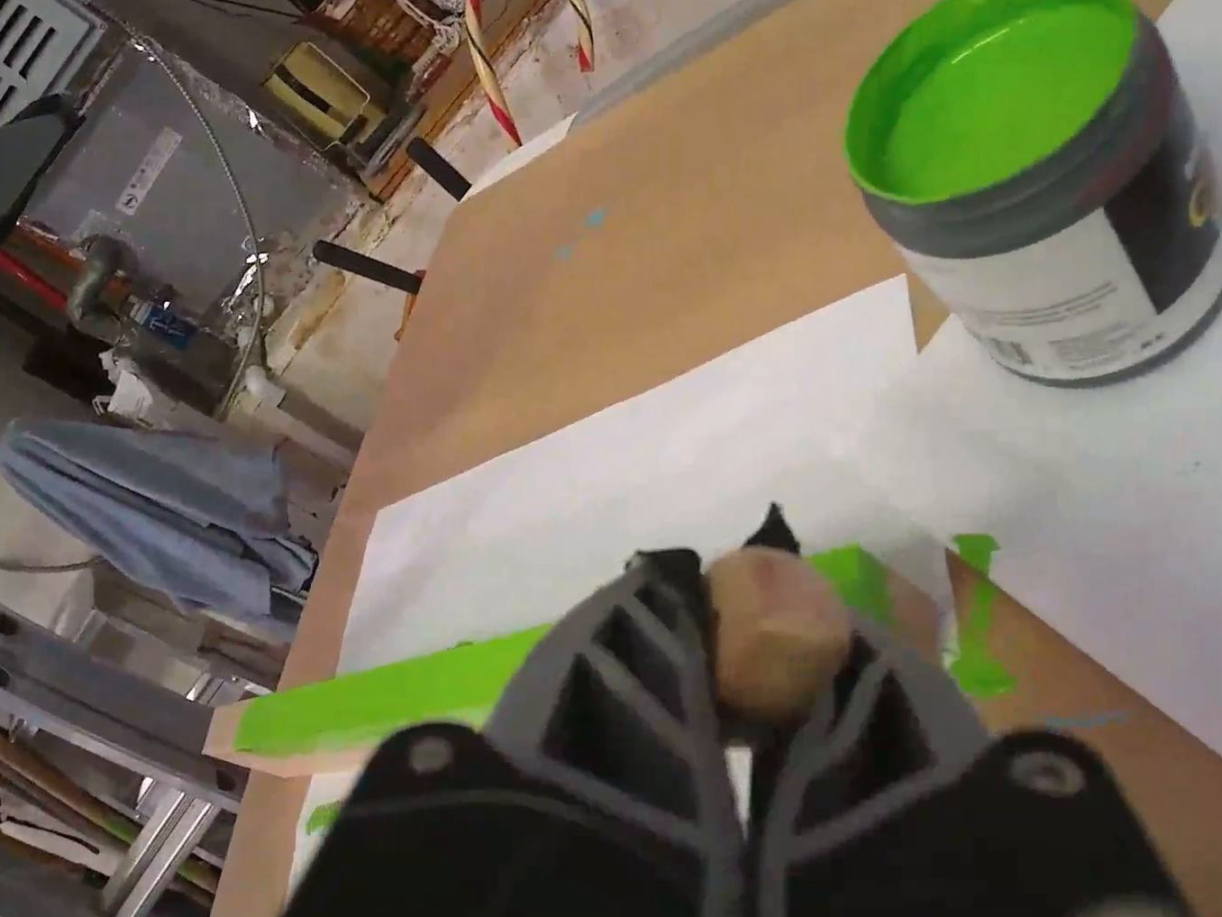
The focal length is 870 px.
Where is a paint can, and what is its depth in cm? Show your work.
Location: (1027, 151)
Endpoints: (898, 245), (1193, 117)
Size in pixels = sqrt((1193 - 898)**2 + (245 - 117)**2) = 322 px
Real size ~ 6.5 cm
Depth = focal length * real size / size in pixels = 870 * 6.5 / 322 = 17.6 cm
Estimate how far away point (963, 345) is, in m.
0.245
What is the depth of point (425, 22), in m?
1.543
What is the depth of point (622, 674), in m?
0.093
